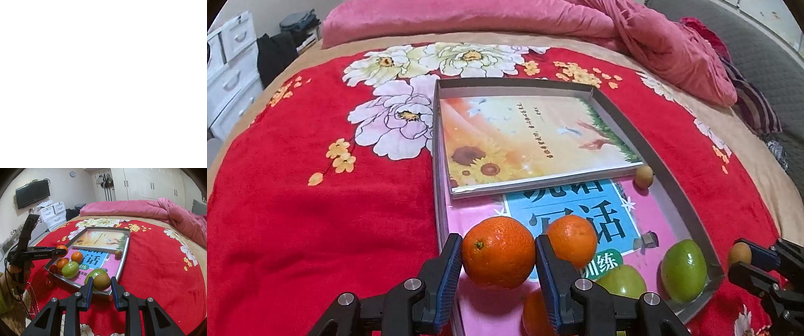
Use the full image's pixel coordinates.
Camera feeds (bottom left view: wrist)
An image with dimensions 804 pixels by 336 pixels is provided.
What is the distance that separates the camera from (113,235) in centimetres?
33.0

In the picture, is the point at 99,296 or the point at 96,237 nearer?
the point at 99,296

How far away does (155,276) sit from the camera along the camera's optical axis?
17.0cm

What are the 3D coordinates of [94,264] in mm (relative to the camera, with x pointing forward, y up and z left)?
(232, -18, 23)

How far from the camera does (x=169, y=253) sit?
203 millimetres

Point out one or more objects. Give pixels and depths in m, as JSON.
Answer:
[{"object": "brown fruit", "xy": [101, 282], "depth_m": 0.106}]

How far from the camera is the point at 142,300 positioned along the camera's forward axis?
68 millimetres

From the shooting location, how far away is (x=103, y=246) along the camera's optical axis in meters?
0.274

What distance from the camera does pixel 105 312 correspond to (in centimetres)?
13.2

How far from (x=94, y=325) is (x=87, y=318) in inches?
0.90

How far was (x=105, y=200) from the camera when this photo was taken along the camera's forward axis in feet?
8.867

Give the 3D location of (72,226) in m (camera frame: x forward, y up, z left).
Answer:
(0.508, 0.229, 0.216)

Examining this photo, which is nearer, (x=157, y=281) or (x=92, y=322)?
(x=92, y=322)

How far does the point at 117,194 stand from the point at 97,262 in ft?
8.811

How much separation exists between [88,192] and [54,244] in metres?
3.046

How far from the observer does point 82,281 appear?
19.4cm

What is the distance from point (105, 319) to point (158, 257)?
0.228 m

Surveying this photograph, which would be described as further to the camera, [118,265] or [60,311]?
[118,265]
